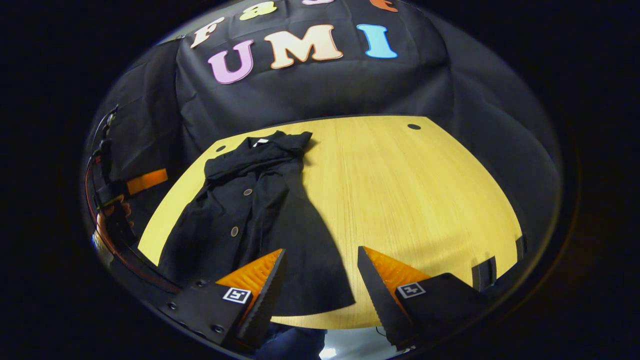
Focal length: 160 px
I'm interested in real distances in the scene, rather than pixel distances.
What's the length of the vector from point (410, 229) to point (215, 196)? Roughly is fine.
Approx. 0.44 meters.
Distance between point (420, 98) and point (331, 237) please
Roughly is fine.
Approx. 0.91 meters.
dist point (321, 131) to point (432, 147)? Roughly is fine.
Approx. 0.38 meters.
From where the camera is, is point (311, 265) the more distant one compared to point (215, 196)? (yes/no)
No.
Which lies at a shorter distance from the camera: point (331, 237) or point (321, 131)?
Point (331, 237).
